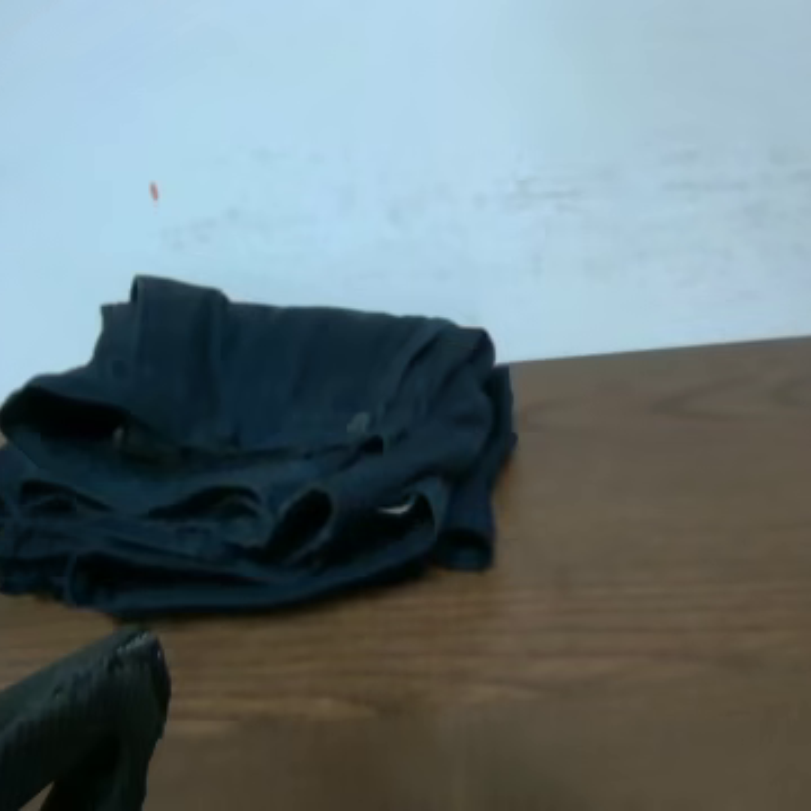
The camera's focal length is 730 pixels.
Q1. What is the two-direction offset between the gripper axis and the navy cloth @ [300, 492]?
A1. Move 9.6cm to the left and 10.9cm down.

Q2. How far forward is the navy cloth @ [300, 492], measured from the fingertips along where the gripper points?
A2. About 20.9cm.

